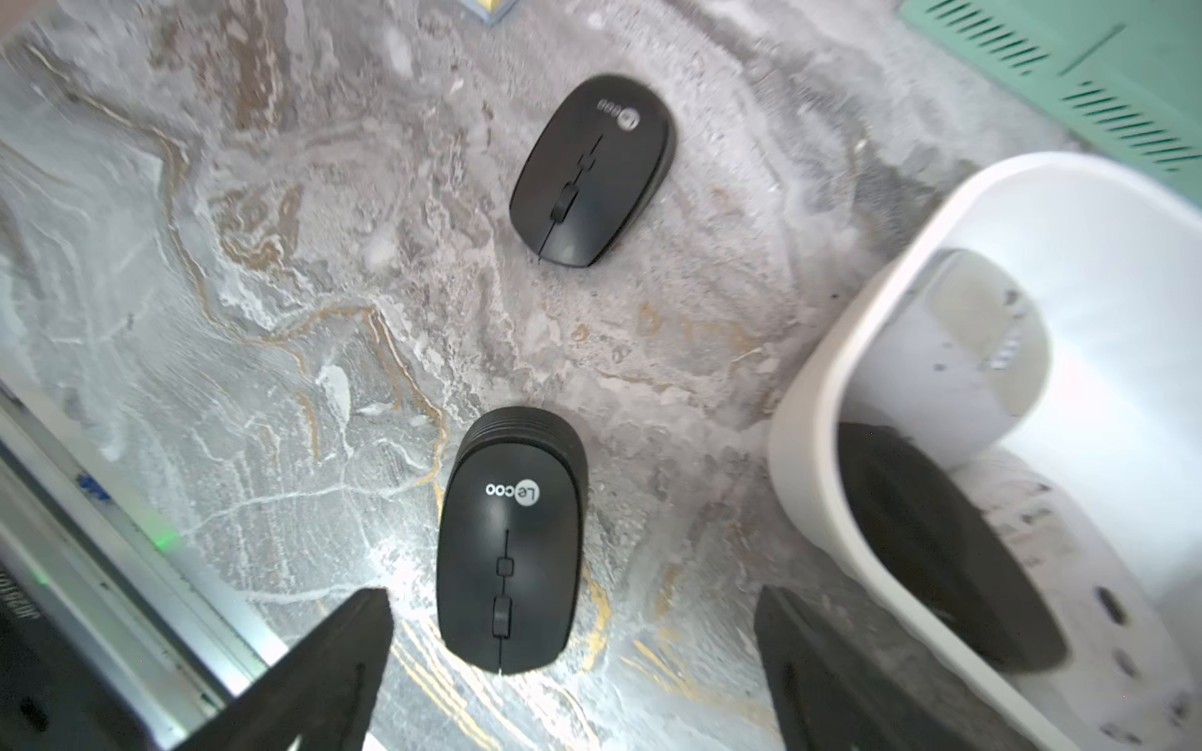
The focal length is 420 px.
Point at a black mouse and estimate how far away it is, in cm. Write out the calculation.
Location: (598, 163)
Opposite edges: (537, 253), (647, 88)
Size in pixels = sqrt((647 - 537)^2 + (253 - 88)^2) = 198 px
Physical size ≈ 8.9 cm
Distance = focal length * physical size / size in pixels = 420 * 8.9 / 198 = 18.9 cm
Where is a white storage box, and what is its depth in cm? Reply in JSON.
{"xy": [1053, 214], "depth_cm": 16.9}
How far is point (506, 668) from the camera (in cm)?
16.3
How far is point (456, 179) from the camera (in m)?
0.222
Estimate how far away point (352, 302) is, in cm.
20.9
